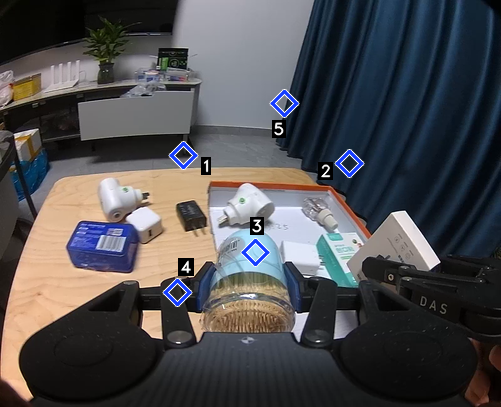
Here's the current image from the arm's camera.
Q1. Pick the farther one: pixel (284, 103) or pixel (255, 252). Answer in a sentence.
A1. Between pixel (284, 103) and pixel (255, 252), the object deeper in the scene is pixel (284, 103).

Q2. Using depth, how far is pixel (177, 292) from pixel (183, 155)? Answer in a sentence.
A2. Taking depth into account, pixel (177, 292) and pixel (183, 155) are 1304 millimetres apart.

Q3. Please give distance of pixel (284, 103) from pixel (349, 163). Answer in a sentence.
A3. Measured in 3D, the distance from pixel (284, 103) to pixel (349, 163) is 767 millimetres.

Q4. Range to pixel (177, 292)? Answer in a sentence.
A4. The z-distance from the camera to pixel (177, 292) is 90 millimetres.

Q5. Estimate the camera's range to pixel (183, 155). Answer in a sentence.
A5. From the viewpoint of this photo, pixel (183, 155) is 1288 millimetres away.

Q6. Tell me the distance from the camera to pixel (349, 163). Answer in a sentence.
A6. As far as I can tell, pixel (349, 163) is 1178 millimetres from the camera.

